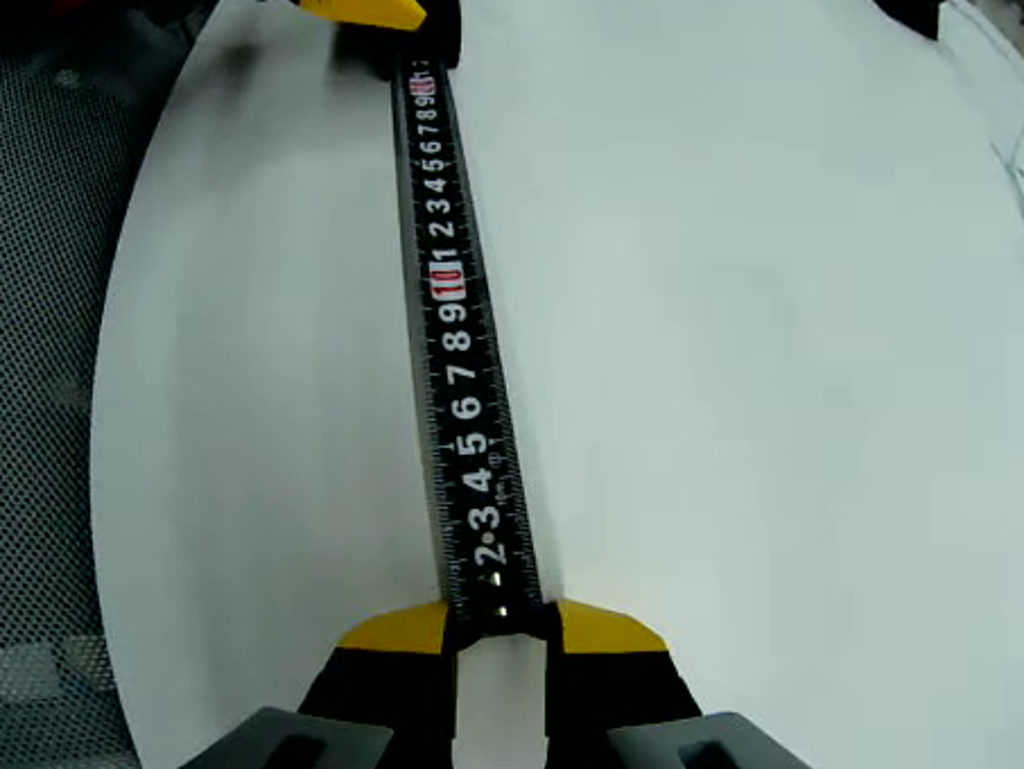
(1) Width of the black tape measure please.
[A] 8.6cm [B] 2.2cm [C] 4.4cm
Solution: B
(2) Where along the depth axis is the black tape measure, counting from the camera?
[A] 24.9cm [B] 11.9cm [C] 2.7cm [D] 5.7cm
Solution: B
